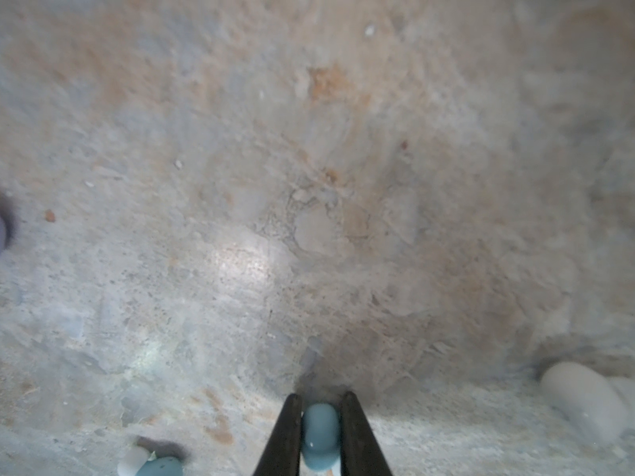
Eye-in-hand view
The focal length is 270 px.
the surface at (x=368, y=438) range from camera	6.8 centimeters
